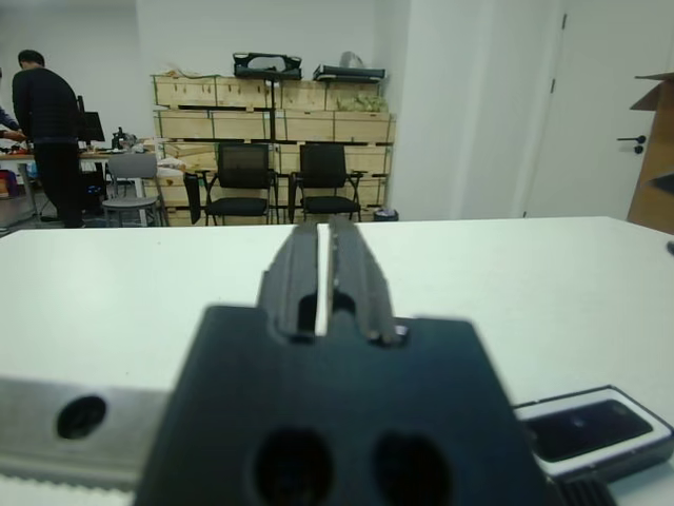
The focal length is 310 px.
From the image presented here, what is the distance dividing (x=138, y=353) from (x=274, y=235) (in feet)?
1.12

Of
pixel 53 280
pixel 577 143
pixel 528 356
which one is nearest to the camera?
pixel 528 356

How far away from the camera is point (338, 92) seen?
3143mm

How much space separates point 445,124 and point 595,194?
129.5cm

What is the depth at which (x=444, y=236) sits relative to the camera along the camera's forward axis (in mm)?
601

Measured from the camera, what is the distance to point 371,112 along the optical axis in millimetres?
3167

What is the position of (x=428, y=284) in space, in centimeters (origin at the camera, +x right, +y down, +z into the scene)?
(14.5, 3.9, 42.1)

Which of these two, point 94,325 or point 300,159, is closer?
point 94,325

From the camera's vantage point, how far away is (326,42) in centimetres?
315.0

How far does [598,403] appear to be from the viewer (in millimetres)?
211

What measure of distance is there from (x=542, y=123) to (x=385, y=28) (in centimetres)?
168.6

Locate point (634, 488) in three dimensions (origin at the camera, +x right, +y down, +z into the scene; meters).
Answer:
(0.189, 0.141, 0.173)

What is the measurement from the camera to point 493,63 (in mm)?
2632

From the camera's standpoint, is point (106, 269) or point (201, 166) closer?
point (106, 269)

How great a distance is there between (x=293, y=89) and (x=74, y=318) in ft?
10.58

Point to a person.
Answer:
(45, 136)

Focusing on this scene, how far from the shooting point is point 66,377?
0.845 ft

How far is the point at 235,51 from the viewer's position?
10.092 feet
